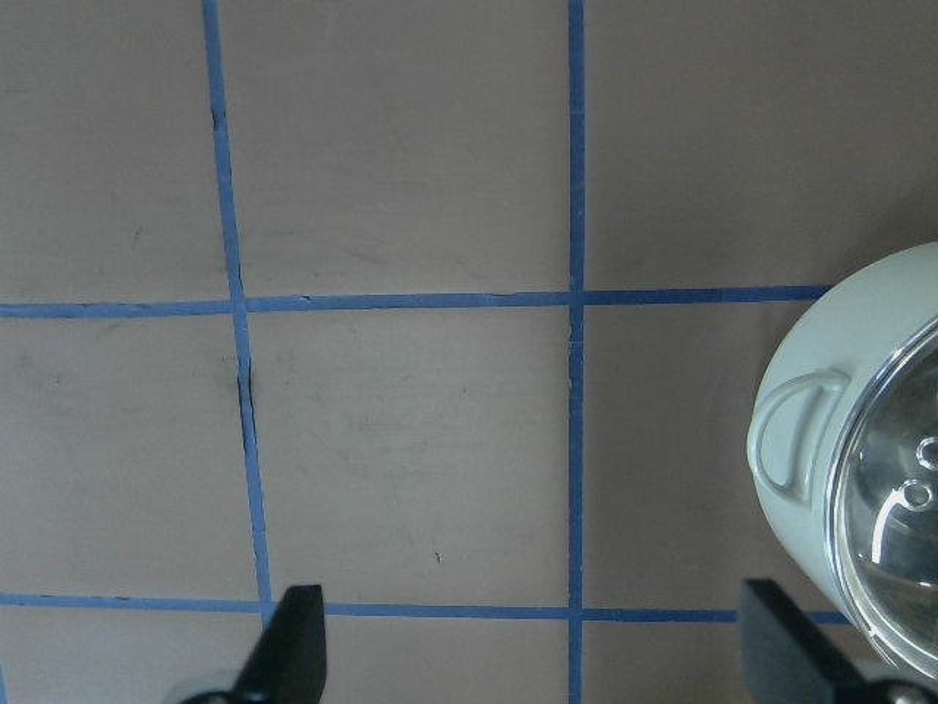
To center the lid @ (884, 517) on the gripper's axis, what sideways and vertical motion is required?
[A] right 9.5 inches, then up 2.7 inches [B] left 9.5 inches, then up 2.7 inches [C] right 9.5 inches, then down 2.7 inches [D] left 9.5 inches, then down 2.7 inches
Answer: [C]
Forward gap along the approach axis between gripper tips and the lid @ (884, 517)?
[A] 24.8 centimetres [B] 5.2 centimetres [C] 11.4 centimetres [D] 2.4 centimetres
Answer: [A]
